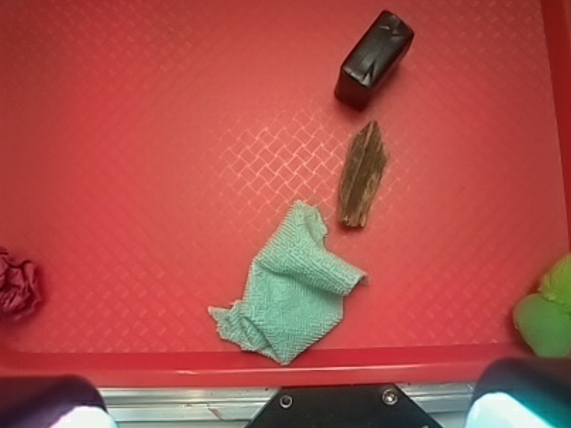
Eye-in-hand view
Moving sideways at a steady speed, the black block at 374,57 would exit the picture slowest by heading which way, left or right?
Answer:
left
If only the right half of the picture were blacked out, would the black block at 374,57 be mostly blacked out too?
Answer:
yes
